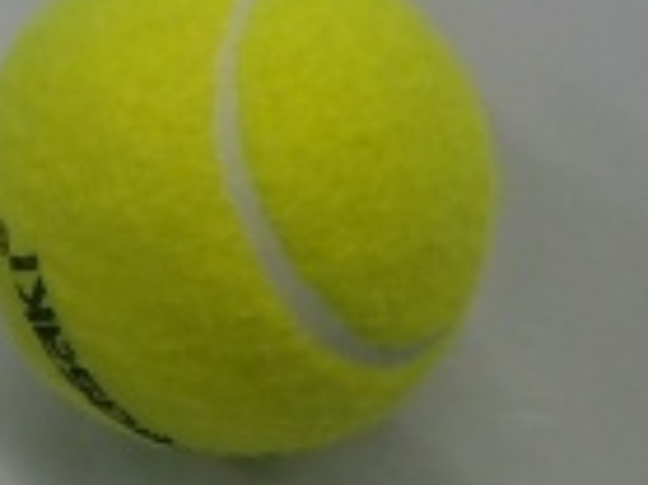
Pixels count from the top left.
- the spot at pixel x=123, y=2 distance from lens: 110 millimetres
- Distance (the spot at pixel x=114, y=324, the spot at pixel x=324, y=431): 29 millimetres
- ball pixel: x=235, y=193
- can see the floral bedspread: N
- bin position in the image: Bin not visible
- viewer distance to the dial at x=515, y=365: No dial in this image
